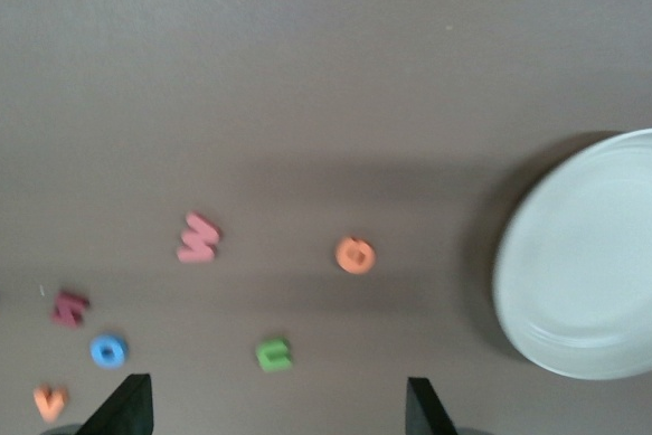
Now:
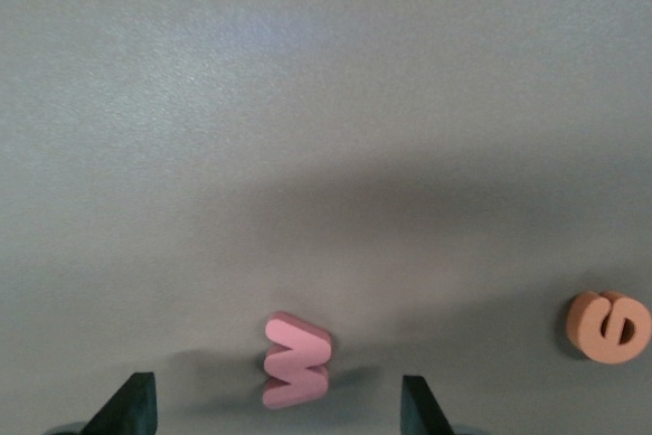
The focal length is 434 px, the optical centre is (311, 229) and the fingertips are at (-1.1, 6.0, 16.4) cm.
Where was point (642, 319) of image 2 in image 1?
[368, 252]
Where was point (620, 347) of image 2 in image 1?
[359, 266]
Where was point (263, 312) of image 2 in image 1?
[187, 209]
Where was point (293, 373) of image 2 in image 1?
[196, 245]
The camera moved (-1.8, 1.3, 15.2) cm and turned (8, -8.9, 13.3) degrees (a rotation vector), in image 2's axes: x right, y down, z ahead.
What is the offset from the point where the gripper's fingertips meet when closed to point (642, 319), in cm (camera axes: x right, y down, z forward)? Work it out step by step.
Same point in image 1: (368, 252)
Lens distortion: small
Corrected for the turn = (368, 252) rotated by (-8, 8.9, -13.3) degrees = (451, 292)
Disparity in x = 451 − 642 = -191 px
Pixels from centre = 451 − 311 = 140 px
Depth = (focal length × move right − pixels from centre × move ahead) / disparity = (434 × (-1.8) − 140 × 15.2) / (-191) = (-781.2 − 2128) / (-191) = -2909.2 / (-191) = 15.2 cm
Right of the camera = (x − centre x) × depth / focal length = (642 − 311) × 15.2 / 434 = 11.6 cm
Down from the camera = (y − centre y) × depth / focal length = (319 − 229) × 15.2 / 434 = 3.2 cm
From the fingertips = (right, down, depth) − fingertips = (11.6, 3.2, 15.2) − (-1.1, 6.0, 16.4) = (12.7, -2.8, -1.2) cm
Between the fingers? no
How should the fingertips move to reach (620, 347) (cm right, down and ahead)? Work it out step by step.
Same point in image 1: (359, 266)
Lens distortion: small
Corrected for the turn = (359, 266) rotated by (-8, 8.9, -13.3) degrees = (445, 309)
Disparity in x = 445 − 620 = -175 px
Pixels from centre = 445 − 311 = 134 px
Depth = (focal length × move right − pixels from centre × move ahead) / disparity = (434 × (-1.8) − 134 × 15.2) / (-175) = (-781.2 − 2036.8) / (-175) = -2818 / (-175) = 16.1 cm
Right of the camera = (x − centre x) × depth / focal length = (620 − 311) × 16.1 / 434 = 11.5 cm
Down from the camera = (y − centre y) × depth / focal length = (347 − 229) × 16.1 / 434 = 4.4 cm
From the fingertips = (right, down, depth) − fingertips = (11.5, 4.4, 16.1) − (-1.1, 6.0, 16.4) = (12.6, -1.6, -0.3) cm
Between the fingers? no
